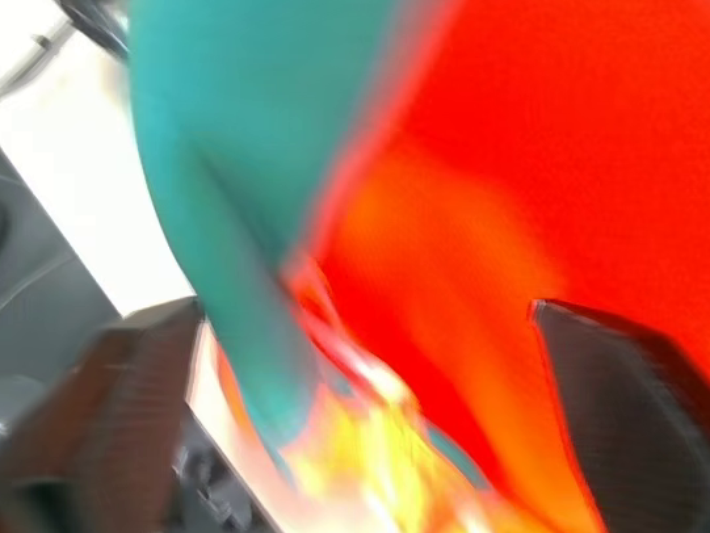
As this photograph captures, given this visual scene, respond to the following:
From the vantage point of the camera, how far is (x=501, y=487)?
0.169 m

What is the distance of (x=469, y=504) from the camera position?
0.566 ft

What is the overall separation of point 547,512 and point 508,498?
1.2 centimetres

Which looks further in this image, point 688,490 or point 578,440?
point 578,440

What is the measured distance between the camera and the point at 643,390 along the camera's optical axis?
0.070 meters

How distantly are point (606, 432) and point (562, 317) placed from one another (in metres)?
0.022

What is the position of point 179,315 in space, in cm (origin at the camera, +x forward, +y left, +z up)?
(9.2, 3.2, -0.9)

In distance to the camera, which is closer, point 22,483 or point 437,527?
point 22,483

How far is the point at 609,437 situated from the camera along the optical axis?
7.9cm

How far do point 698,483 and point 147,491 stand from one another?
0.240 ft

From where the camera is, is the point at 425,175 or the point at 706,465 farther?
the point at 425,175

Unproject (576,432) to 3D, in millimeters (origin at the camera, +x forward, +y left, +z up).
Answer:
(90, -38, -29)

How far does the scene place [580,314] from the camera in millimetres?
89

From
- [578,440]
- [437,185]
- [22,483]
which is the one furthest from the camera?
[437,185]

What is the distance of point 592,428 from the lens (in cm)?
8.4

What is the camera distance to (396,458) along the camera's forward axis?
17.6cm

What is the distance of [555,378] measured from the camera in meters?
0.098

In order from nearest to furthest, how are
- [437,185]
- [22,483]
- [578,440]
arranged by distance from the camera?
[22,483]
[578,440]
[437,185]

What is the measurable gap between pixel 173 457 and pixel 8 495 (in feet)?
0.129

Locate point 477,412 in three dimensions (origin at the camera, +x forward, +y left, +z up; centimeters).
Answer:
(16.3, -3.8, -4.6)

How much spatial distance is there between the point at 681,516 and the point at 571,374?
3.1cm

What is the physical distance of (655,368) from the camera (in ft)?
0.231
